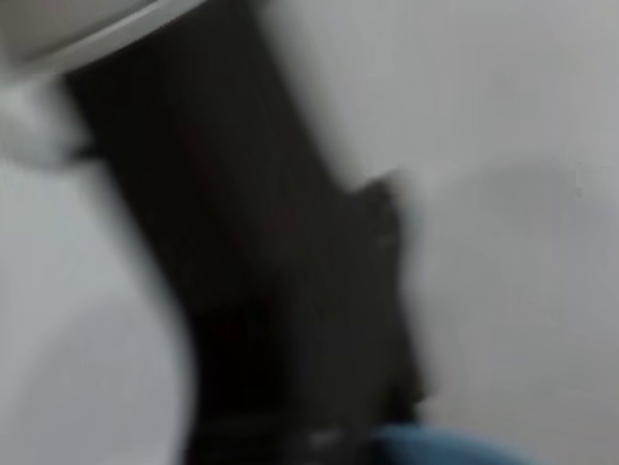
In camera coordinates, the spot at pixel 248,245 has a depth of 243 mm.
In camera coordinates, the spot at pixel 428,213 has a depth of 456 mm.
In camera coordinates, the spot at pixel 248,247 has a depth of 243 mm.
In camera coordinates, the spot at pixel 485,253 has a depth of 442 mm.
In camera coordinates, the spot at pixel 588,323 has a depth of 418 mm.
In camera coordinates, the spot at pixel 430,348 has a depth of 419 mm.
